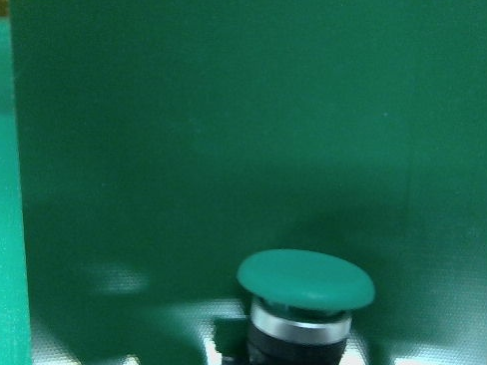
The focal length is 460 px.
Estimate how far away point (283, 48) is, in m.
0.134
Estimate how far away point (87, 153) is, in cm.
13.6
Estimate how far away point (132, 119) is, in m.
0.135
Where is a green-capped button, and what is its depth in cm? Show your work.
Location: (304, 279)
Edges: (238, 268), (374, 291)
Size in the image = sqrt((374 - 238)^2 + (291 - 268)^2) = 138 px
True size ≈ 4.1 cm
Depth = focal length * true size / size in the image = 460 * 4.1 / 138 = 13.7 cm
